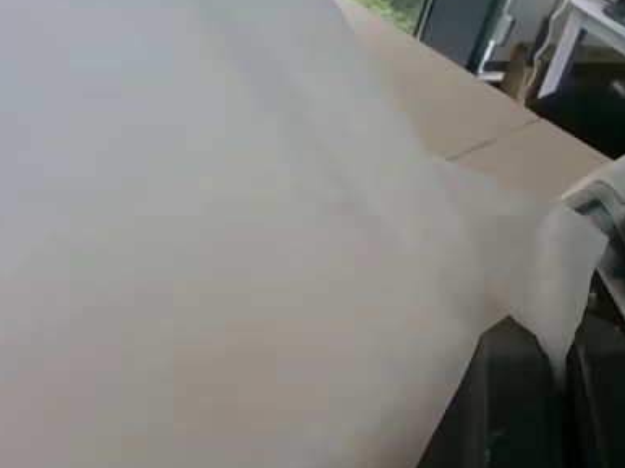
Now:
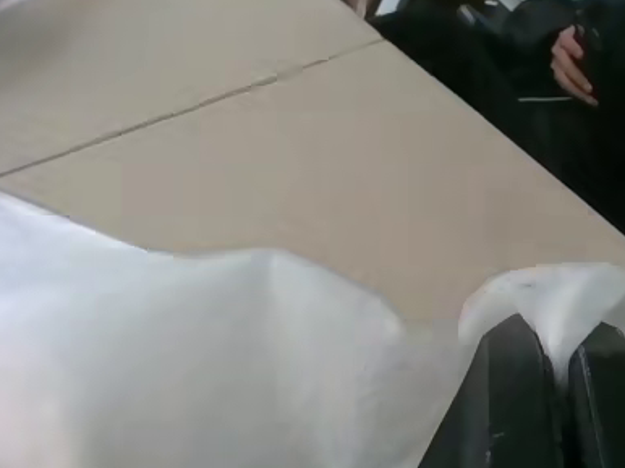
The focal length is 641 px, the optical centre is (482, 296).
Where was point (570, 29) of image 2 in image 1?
out of view
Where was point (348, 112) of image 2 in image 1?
[514, 185]
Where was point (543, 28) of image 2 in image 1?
out of view
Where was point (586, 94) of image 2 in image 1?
out of view
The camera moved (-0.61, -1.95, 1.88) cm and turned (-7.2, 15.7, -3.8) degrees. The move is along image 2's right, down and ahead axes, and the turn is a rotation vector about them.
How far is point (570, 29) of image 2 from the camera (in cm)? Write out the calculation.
Same point in image 1: out of view, so can't triangulate
Depth ≈ 99.0 cm
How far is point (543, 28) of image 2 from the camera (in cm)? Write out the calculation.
Same point in image 1: out of view, so can't triangulate
Depth ≈ 102.4 cm
